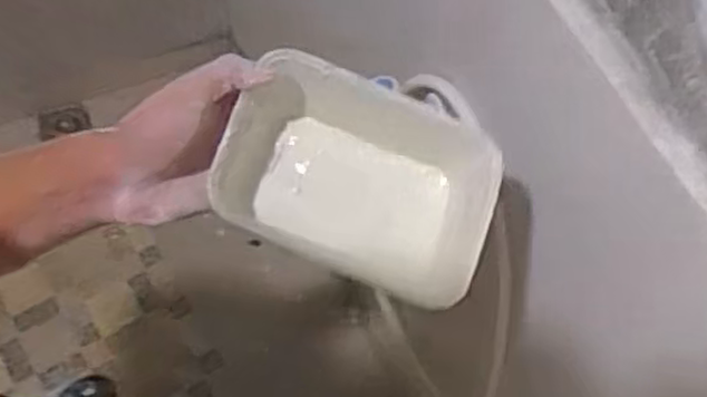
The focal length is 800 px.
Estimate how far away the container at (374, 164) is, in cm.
52.9
